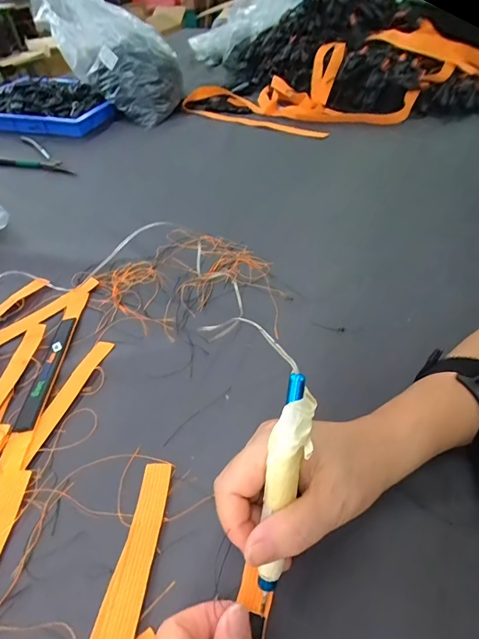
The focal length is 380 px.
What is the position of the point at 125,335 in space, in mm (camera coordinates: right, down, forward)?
(-120, 18, 409)

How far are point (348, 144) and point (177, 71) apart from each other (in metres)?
0.450

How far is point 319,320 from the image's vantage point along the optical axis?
0.400 m

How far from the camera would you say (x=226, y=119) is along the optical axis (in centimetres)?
86.1

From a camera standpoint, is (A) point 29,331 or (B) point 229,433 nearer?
(B) point 229,433

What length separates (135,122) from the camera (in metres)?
0.870

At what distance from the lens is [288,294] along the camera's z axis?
17.03 inches

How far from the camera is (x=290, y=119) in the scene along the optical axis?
822mm

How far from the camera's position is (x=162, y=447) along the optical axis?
1.030 feet

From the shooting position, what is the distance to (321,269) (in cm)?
109.8

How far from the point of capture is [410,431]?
0.245m

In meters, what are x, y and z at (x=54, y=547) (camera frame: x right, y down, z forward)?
(-0.129, 0.159, 0.267)

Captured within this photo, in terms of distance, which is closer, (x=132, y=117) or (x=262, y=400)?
(x=262, y=400)

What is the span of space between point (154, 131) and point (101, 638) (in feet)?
3.046

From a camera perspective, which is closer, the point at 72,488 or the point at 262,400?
the point at 72,488

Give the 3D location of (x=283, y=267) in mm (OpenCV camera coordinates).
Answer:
(128, -149, 1120)

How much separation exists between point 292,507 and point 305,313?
0.235m

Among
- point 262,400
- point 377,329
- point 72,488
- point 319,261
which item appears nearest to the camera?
point 72,488

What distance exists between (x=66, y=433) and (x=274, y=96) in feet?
2.867

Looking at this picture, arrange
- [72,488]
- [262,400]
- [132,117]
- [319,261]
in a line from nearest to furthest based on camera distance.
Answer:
[72,488], [262,400], [132,117], [319,261]

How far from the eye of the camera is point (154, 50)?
0.848 meters

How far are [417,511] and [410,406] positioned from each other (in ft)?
0.234

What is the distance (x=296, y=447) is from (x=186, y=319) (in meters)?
0.243
